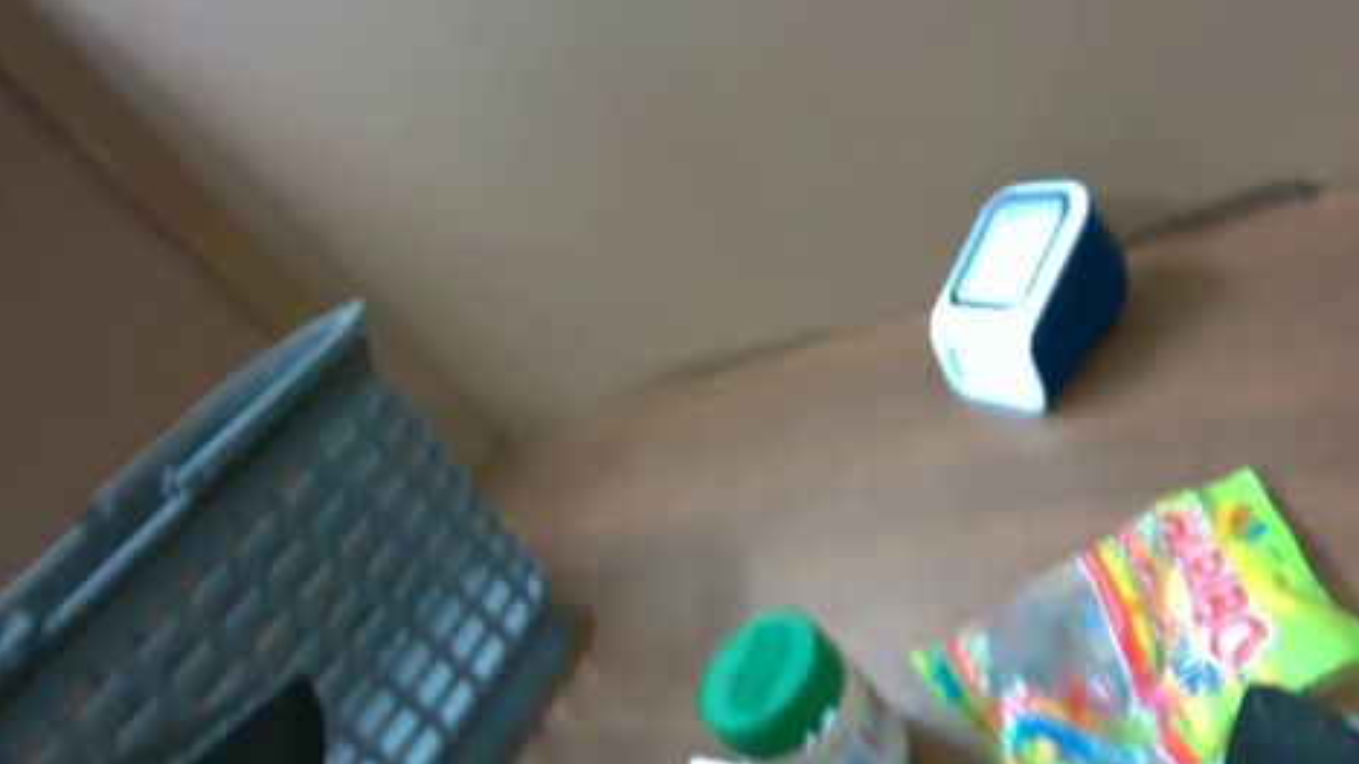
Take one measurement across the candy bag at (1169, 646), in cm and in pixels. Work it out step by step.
Real size ≈ 14.0 cm
Edges: (997, 753), (1304, 564)
Apparent size = √((1304 − 997)² + (753 − 564)²) = 361 px
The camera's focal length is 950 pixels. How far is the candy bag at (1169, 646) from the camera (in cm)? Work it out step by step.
Distance = focal length × real size ÷ apparent size = 950 × 14.0 ÷ 361 = 36.8 cm
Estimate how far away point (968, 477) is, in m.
0.566
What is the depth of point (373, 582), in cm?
58.6
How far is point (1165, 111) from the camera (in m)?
0.576
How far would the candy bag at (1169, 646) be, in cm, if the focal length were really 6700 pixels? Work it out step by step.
Distance = focal length × real size ÷ apparent size = 6700 × 14.0 ÷ 361 = 259.8 cm
